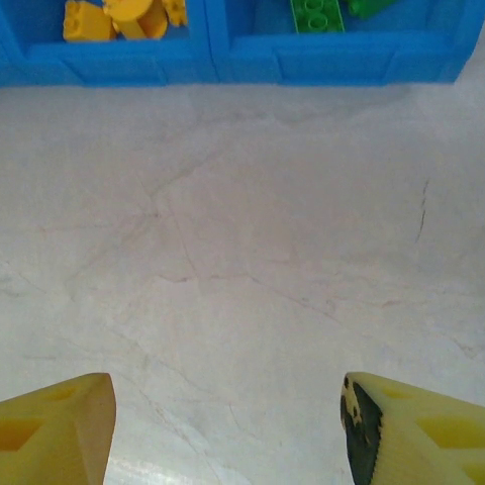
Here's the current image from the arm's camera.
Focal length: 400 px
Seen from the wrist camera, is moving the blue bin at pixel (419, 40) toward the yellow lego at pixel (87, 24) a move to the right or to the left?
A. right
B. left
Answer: B. left
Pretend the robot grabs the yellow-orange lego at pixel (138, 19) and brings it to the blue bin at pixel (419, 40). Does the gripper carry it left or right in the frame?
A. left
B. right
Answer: B. right
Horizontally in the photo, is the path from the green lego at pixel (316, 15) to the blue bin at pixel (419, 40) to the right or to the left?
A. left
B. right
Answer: B. right
